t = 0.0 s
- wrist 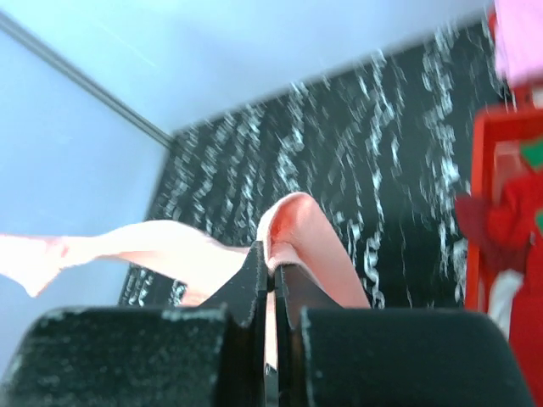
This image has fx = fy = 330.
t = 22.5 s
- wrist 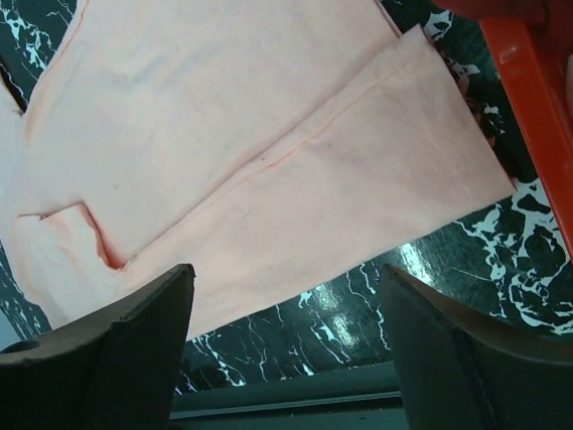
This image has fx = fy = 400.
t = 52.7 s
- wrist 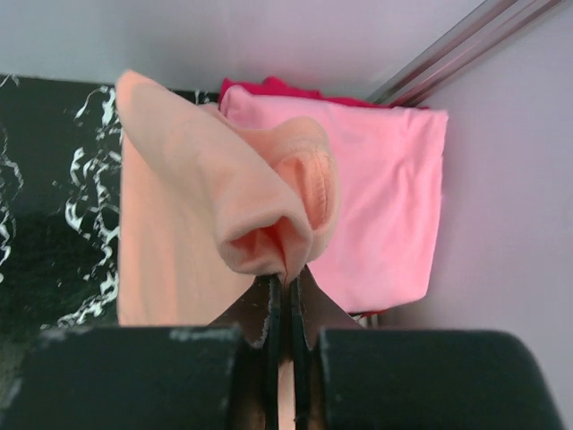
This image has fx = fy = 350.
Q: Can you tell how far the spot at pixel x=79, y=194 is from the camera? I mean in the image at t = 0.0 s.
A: 91.1 centimeters
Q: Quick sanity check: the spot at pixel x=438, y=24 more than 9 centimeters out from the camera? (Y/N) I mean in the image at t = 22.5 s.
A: Y
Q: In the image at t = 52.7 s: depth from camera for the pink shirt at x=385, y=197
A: 35.4 centimeters
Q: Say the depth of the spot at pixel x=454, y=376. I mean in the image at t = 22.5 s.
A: 8.2 centimeters
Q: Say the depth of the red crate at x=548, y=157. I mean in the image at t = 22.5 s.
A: 16.3 centimeters
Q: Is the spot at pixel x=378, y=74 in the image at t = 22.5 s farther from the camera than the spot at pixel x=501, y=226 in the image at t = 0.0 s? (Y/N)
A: N
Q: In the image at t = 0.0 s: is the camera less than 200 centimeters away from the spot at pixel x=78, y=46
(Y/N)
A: Y
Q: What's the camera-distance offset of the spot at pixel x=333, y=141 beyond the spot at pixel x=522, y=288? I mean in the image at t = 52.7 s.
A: 5.6 centimeters
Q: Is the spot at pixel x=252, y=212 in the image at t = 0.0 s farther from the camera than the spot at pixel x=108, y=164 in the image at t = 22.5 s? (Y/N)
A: Y
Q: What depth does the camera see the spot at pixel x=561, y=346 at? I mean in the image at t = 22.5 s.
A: 7.4 centimeters
